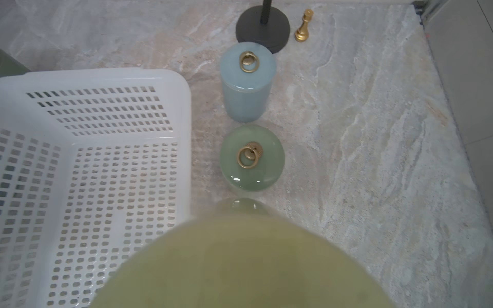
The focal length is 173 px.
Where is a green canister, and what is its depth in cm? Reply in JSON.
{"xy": [254, 181], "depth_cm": 19.8}
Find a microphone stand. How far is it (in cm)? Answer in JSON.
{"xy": [278, 30], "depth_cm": 36.0}
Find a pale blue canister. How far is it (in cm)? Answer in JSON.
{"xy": [246, 101], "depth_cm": 25.7}
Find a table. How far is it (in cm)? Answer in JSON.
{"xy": [373, 132], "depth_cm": 31.2}
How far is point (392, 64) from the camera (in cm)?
35.5
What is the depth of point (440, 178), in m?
0.289
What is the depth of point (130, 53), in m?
0.369
